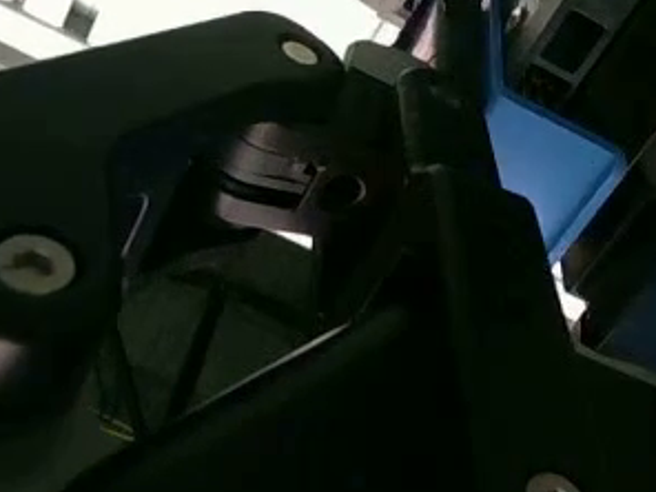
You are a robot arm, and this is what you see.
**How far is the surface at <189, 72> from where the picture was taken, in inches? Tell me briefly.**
The surface at <189, 72> sits 3.8 inches from the camera.

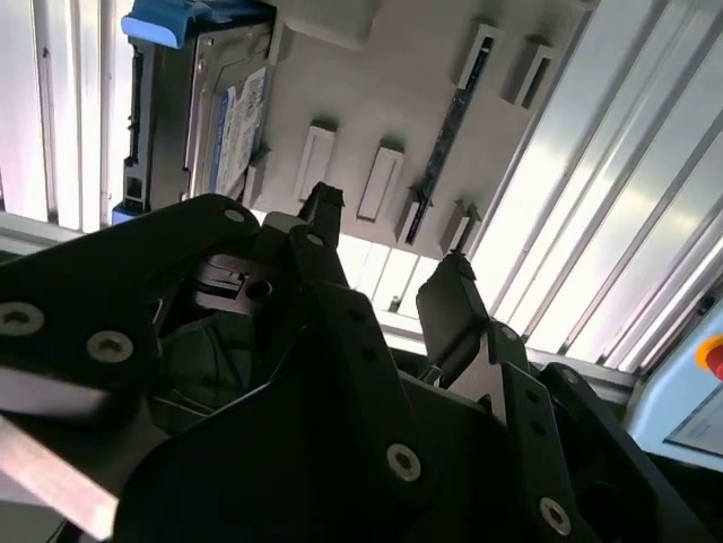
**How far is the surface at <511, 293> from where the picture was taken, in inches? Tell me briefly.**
The surface at <511, 293> sits 14.6 inches from the camera.

